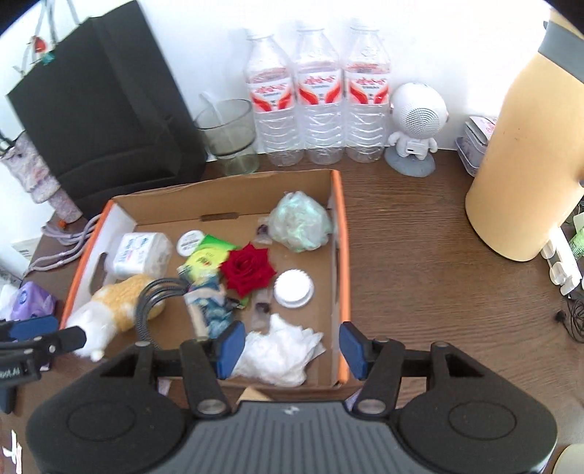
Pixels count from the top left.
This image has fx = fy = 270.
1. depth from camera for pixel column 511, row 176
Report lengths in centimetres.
The camera is 21.1 cm from pixel column 511, row 176.
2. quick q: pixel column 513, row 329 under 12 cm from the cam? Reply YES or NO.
NO
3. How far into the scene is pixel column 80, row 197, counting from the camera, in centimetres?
About 36.9 cm from the camera.
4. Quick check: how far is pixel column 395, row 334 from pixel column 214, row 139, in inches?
Approximately 13.1 in.
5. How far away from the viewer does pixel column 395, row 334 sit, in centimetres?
Somewhere near 25.8 cm.
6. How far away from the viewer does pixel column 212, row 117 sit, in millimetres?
About 348 mm.
